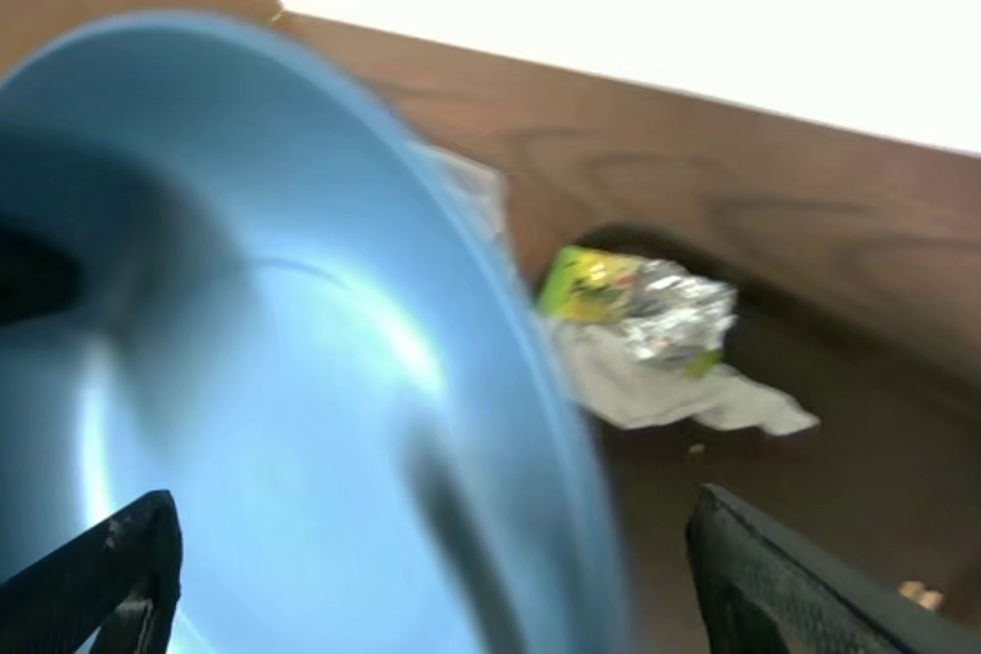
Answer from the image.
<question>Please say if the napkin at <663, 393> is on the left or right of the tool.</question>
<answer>I'm going with right.</answer>
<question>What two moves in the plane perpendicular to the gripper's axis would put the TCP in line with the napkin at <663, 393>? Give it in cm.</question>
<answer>Move the gripper 13.5 cm right and 11.7 cm down.</answer>
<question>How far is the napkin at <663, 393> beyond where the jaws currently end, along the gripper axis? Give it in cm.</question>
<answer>It's 24.0 cm.</answer>
